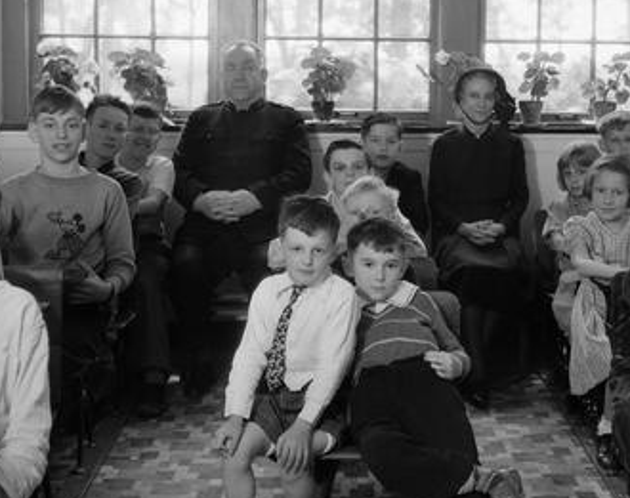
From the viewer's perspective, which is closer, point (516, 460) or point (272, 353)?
point (272, 353)

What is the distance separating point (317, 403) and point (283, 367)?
0.68ft

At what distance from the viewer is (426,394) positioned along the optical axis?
3889 millimetres

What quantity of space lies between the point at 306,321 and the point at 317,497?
0.49 meters

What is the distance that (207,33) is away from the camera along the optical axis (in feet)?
24.3

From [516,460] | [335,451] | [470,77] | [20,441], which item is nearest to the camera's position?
[20,441]

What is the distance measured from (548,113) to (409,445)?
13.3 ft

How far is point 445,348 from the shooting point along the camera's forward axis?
4095mm

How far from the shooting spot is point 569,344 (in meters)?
5.54

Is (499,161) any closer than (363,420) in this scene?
No

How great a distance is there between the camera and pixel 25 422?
2.95 metres

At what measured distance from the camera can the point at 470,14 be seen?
7.31 meters

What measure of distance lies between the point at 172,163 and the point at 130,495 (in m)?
2.35

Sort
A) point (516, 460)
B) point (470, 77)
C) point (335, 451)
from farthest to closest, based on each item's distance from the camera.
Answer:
point (470, 77) → point (516, 460) → point (335, 451)

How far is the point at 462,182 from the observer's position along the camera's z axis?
6626 millimetres

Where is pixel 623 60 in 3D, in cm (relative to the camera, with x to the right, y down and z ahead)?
(158, -97, 728)

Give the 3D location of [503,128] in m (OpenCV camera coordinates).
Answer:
(0.89, -0.57, 6.75)

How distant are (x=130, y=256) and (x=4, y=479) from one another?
2.59m

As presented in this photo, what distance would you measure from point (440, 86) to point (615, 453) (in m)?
2.93

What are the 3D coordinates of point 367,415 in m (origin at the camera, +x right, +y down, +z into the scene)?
(0.14, 0.45, 3.84)

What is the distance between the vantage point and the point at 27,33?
7.36m

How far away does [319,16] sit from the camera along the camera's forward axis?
24.3 feet
